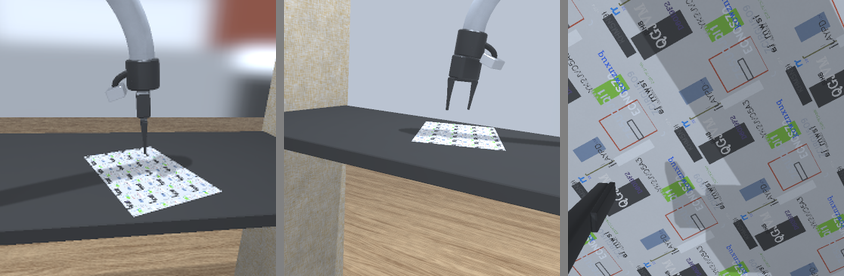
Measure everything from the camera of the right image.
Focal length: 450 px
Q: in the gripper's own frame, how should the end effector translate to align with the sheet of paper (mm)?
left by 21 mm, then up by 3 mm
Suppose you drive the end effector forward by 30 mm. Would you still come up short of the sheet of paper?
yes
